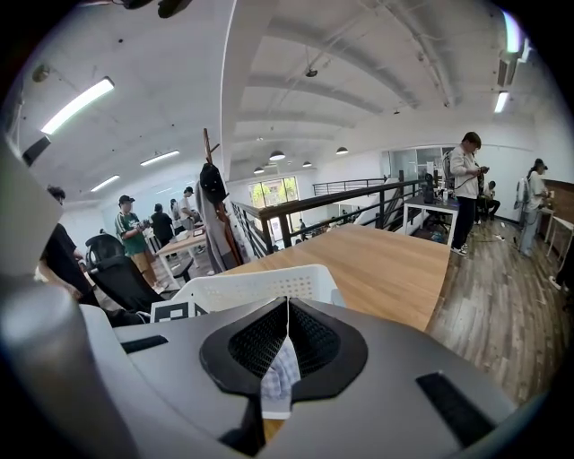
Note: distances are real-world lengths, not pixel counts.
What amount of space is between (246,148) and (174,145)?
2.628 m

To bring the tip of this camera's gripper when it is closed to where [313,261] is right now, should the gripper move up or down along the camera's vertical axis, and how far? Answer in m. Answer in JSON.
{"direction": "down", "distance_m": 0.111}

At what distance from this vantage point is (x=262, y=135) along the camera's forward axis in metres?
4.380

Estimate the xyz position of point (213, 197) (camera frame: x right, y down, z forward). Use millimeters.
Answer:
(-532, -233, 880)

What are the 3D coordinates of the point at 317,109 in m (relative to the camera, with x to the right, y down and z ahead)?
(0.946, -3.891, 3.463)

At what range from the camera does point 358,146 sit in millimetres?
4988

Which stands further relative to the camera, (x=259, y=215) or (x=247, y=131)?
(x=247, y=131)

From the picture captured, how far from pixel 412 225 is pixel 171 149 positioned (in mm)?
6965

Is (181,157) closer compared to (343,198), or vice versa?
(343,198)

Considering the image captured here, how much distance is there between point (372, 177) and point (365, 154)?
3.520ft

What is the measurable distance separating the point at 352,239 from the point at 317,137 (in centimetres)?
628.4

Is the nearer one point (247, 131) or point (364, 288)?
point (364, 288)

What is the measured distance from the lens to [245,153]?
16.977 ft

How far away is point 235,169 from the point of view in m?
5.747

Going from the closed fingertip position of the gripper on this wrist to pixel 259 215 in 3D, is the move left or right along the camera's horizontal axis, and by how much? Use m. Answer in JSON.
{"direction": "left", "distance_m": 0.189}

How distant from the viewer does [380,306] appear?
349 millimetres

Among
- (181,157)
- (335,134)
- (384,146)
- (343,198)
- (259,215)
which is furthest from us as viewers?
(335,134)

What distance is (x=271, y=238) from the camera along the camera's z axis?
994 mm

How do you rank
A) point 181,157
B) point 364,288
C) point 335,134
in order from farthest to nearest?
point 335,134 > point 181,157 > point 364,288

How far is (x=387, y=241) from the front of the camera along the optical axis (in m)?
0.707

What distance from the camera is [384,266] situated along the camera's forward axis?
0.517 m

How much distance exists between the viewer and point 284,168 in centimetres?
657.5

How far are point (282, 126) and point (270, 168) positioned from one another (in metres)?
2.427

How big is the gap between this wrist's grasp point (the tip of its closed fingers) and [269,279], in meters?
0.201

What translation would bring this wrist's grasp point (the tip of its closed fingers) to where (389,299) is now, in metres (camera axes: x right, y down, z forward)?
(0.340, 0.177, 0.250)

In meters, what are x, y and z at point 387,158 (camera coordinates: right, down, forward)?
(4.295, -3.127, 4.679)

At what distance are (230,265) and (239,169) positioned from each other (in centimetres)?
597.0
